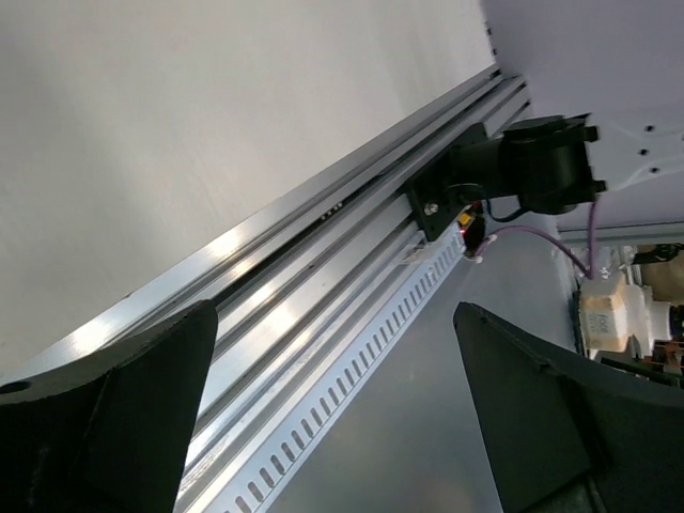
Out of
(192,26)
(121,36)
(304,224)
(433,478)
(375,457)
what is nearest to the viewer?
(121,36)

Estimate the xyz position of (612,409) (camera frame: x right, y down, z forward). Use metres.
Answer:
(0.043, 0.024, 0.066)

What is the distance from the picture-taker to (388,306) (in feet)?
1.266

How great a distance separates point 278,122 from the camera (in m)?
0.305

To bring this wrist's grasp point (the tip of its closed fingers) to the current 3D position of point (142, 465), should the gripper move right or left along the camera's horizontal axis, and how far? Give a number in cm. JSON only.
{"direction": "left", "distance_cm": 4.4}

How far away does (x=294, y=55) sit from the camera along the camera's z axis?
31.9 centimetres

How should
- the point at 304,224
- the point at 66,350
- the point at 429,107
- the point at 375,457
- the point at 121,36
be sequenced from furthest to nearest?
the point at 429,107 > the point at 375,457 > the point at 304,224 > the point at 121,36 > the point at 66,350

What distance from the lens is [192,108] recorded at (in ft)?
0.842

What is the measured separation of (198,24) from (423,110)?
0.263 m

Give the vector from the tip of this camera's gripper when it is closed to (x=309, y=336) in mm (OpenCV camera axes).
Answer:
(-24, 38, 167)

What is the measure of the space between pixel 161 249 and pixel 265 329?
89mm

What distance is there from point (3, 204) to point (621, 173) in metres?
0.425

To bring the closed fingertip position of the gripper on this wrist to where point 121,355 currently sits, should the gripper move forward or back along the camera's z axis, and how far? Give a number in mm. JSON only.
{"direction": "back", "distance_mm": 55}

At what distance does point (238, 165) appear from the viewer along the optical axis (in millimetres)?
279

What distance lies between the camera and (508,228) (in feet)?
1.884

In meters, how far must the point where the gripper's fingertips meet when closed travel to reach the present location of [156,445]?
0.070

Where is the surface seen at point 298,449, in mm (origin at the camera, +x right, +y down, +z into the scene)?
(-33, 138, 303)

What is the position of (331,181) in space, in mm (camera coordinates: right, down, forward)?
(-10, -69, 362)

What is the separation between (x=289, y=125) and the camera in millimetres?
311

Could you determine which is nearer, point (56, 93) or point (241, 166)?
point (56, 93)

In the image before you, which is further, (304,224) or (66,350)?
(304,224)

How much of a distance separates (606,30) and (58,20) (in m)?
0.661

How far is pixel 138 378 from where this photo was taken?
9.2 cm

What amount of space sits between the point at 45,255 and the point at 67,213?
0.024 meters

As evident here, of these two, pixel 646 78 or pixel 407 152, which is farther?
pixel 646 78

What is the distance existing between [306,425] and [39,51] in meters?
0.277

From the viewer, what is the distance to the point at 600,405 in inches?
2.70
